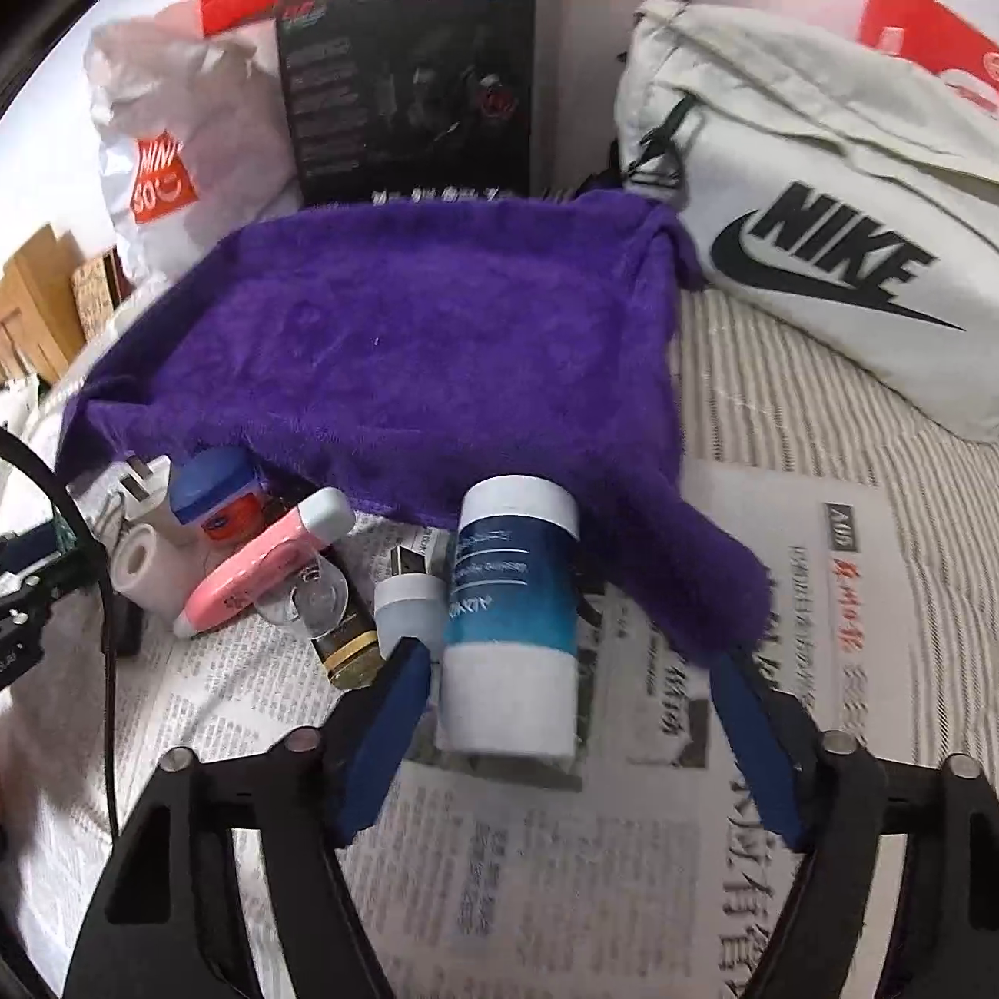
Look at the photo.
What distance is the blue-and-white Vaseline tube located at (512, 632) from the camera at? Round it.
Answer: 0.11 metres
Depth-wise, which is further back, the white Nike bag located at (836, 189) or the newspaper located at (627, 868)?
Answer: the white Nike bag
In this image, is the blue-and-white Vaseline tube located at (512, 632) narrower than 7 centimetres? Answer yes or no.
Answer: yes
